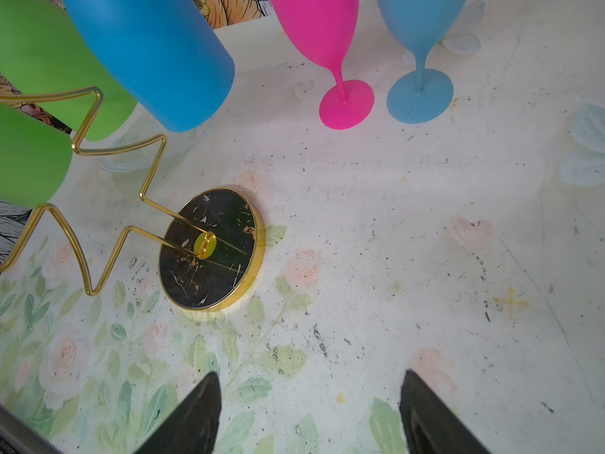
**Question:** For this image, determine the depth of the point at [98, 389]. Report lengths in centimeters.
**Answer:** 34.6

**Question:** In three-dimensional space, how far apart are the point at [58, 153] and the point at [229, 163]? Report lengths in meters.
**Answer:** 0.187

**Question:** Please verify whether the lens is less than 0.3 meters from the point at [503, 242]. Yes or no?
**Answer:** Yes

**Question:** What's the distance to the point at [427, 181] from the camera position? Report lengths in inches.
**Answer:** 10.9

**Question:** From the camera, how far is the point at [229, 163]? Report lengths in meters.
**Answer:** 0.397

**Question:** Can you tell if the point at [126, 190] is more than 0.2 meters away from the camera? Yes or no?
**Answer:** Yes

